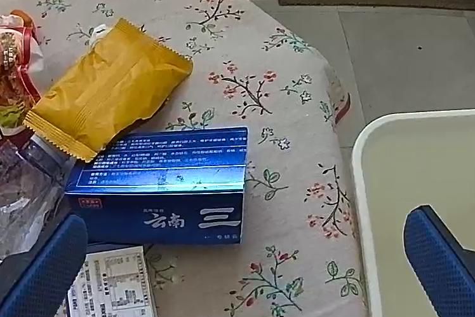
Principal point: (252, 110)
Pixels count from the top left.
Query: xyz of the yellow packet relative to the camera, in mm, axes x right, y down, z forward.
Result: (-83, -20, 270)
